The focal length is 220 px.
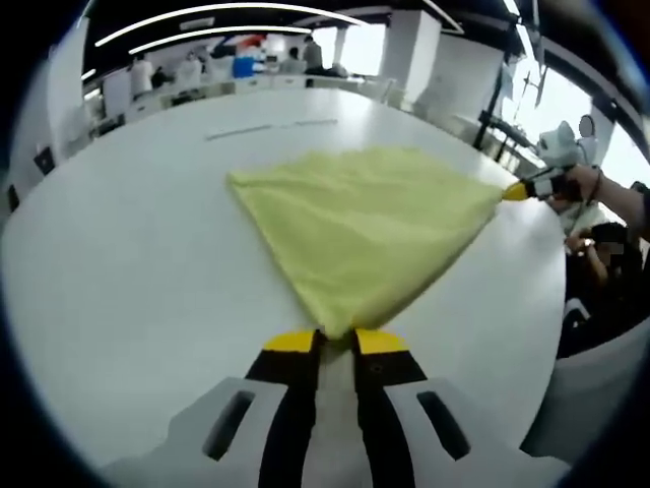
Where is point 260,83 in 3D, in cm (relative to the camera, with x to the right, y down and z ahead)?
(-74.0, -157.5, 169.6)

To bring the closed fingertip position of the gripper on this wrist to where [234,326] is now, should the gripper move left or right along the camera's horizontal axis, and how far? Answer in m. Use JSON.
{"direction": "left", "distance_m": 0.058}

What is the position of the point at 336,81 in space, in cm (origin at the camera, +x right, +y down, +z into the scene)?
(4.9, -216.0, 241.1)

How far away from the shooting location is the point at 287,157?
27.7 cm

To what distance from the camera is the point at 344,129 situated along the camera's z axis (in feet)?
1.33

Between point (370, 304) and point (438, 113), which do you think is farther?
point (438, 113)

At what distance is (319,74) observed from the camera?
2181 millimetres

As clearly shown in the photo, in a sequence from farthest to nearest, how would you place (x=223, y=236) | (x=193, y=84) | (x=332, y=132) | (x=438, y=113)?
(x=438, y=113)
(x=193, y=84)
(x=332, y=132)
(x=223, y=236)

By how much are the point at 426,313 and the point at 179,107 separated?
95.9cm

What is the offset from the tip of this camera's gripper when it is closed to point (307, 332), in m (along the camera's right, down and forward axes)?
(-0.011, -0.002, -0.020)

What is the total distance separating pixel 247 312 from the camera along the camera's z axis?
123 millimetres

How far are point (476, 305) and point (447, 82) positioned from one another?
5.15m

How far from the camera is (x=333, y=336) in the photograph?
0.11 meters

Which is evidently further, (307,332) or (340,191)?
(340,191)

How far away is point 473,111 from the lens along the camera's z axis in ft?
10.26

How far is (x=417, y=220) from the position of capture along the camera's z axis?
20.0 centimetres

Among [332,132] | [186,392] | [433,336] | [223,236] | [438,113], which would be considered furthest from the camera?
[438,113]

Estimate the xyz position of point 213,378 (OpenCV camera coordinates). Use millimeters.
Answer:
(-67, 79, 89)

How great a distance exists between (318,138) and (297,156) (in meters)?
0.09

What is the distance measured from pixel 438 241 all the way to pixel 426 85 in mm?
4816

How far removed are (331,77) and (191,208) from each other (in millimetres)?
2756

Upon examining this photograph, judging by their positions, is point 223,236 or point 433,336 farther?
point 223,236

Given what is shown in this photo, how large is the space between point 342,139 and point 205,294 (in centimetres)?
32.8

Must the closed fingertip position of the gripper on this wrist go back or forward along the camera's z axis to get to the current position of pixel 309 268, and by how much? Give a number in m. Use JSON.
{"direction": "forward", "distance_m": 0.020}

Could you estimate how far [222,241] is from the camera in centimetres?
16.0

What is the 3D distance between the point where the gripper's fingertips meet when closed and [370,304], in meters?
0.03

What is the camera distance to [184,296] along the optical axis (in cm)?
12.0
